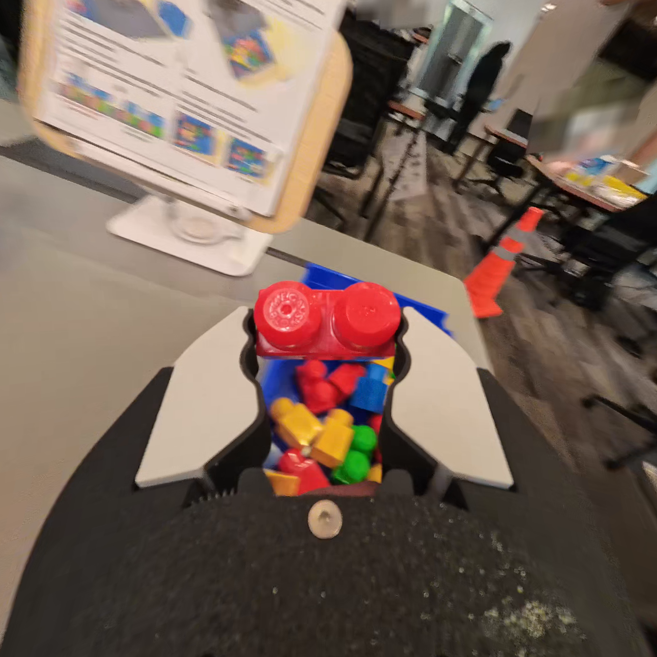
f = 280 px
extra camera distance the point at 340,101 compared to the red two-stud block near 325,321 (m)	0.21
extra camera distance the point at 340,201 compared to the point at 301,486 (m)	2.19
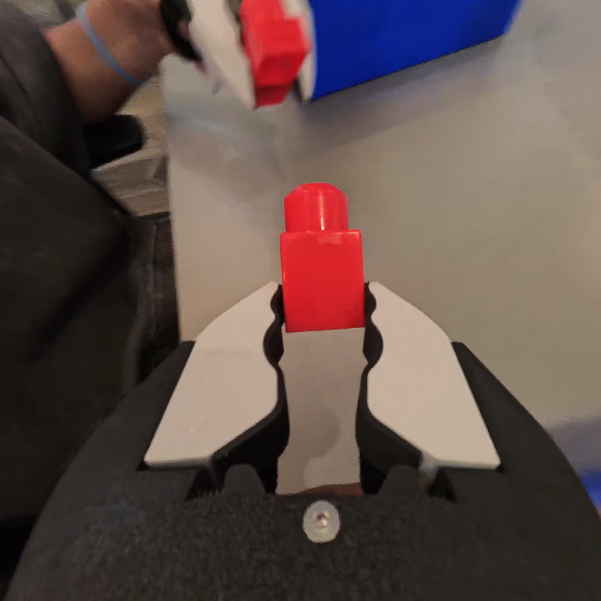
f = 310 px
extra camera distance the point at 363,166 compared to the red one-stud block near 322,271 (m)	0.21
